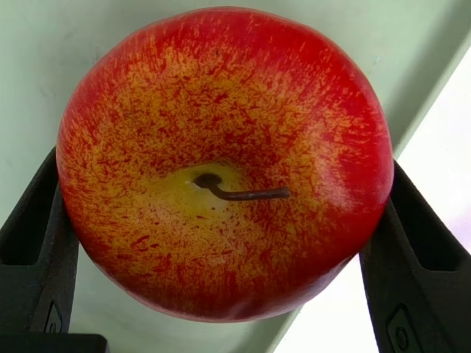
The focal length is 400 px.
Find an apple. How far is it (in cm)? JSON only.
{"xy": [224, 147], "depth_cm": 7.9}
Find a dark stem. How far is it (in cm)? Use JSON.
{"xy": [208, 181], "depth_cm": 8.2}
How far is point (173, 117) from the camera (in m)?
0.078
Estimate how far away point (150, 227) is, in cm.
8.3
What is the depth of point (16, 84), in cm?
15.0
